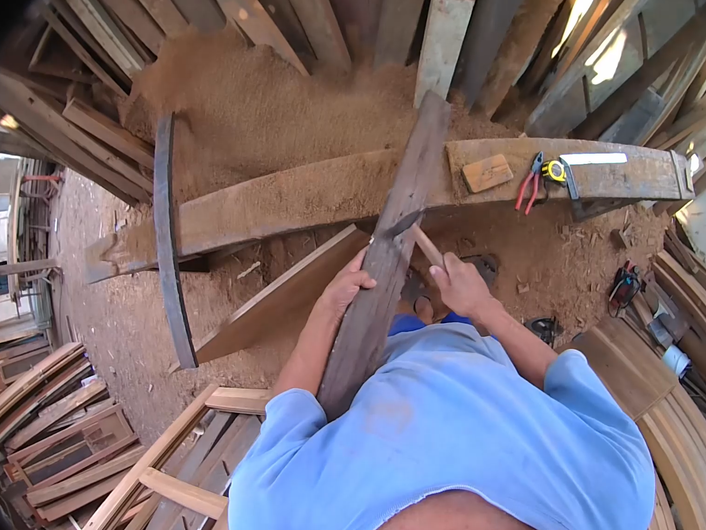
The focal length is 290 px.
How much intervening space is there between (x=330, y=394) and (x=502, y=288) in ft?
3.580

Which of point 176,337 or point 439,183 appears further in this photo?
point 176,337

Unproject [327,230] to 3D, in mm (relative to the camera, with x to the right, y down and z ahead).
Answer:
(-124, -170, 1398)

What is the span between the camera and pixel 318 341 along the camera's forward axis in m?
0.473

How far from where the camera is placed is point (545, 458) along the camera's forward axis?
0.523 feet

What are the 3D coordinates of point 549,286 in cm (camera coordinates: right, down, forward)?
(97.1, 9.6, 117.0)

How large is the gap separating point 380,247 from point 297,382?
286mm

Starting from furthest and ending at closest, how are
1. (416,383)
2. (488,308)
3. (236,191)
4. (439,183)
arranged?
(236,191), (439,183), (488,308), (416,383)

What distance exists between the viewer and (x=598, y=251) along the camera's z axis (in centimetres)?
109.3

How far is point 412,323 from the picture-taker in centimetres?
84.8

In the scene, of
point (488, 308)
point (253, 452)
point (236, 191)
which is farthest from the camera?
point (236, 191)

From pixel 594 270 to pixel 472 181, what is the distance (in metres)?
1.105

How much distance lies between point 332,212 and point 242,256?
0.935 m

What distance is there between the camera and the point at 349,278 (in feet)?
1.629

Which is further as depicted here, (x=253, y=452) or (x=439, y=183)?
(x=439, y=183)

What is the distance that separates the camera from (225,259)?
59.09 inches

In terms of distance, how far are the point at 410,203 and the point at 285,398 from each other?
17.60 inches

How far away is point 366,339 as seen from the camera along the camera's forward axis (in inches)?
19.35

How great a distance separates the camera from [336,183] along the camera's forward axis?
0.728m

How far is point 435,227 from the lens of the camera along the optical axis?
51.26 inches

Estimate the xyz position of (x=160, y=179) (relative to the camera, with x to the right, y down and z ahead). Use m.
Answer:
(-0.704, -0.317, 0.835)

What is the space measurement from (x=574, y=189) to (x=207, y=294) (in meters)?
1.865
